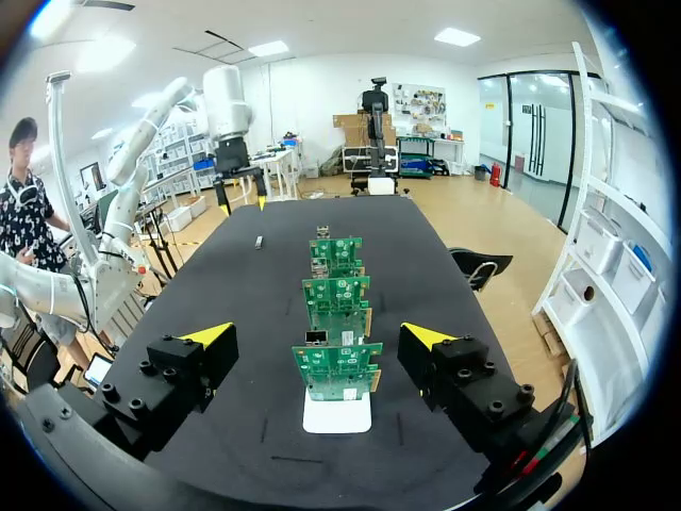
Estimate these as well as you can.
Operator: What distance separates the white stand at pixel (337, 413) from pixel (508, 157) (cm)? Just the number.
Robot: 466.3
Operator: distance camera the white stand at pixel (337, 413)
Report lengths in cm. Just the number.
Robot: 21.1
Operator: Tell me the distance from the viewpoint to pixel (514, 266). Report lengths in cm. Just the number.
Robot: 145.5
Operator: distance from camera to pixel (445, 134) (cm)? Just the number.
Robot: 365.0
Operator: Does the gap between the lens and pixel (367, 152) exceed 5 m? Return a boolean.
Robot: False
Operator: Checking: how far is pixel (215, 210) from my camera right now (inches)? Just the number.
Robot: 128.1
